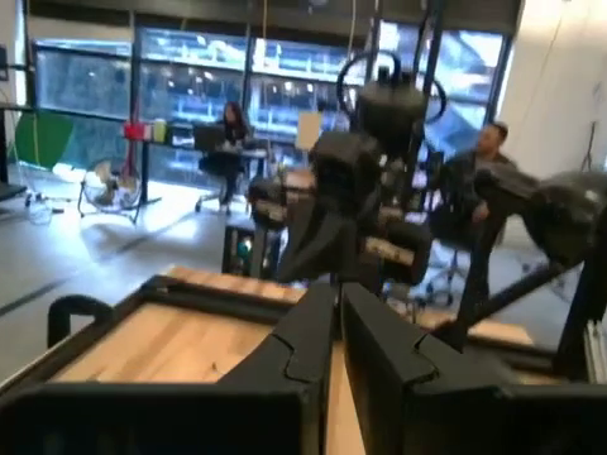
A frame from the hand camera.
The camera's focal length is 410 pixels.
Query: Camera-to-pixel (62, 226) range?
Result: As far as I can tell, pixel (62, 226) is 11.4 ft from the camera.
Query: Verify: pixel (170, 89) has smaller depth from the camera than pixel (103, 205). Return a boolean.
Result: false
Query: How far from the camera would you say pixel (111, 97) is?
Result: In camera coordinates, pixel (111, 97) has a depth of 14.8 ft.
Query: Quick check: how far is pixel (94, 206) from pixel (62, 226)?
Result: In the real scene, pixel (94, 206) and pixel (62, 226) are separated by 1.4 ft, point to point.
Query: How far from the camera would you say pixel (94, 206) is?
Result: The depth of pixel (94, 206) is 12.5 ft.
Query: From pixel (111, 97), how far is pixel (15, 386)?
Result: Measured point to point, pixel (111, 97) and pixel (15, 386) are 15.4 ft apart.
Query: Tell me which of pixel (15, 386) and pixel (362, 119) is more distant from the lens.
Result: From the camera's viewpoint, the farther of pixel (15, 386) and pixel (362, 119) is pixel (15, 386).
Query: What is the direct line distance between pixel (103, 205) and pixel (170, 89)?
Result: Measured point to point, pixel (103, 205) and pixel (170, 89) are 4.9 ft apart.
